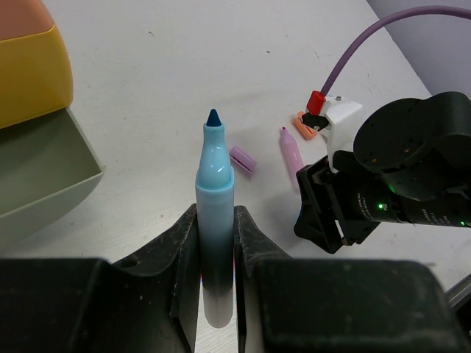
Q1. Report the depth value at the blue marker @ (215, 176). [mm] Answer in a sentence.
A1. The blue marker @ (215, 176) is at a depth of 99 mm.

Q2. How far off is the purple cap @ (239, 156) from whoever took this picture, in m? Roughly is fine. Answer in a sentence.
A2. Along the camera's viewing axis, the purple cap @ (239, 156) is 0.39 m out.

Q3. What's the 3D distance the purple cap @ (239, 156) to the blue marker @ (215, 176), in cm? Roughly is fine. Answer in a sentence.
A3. The Euclidean distance from the purple cap @ (239, 156) to the blue marker @ (215, 176) measures 29 cm.

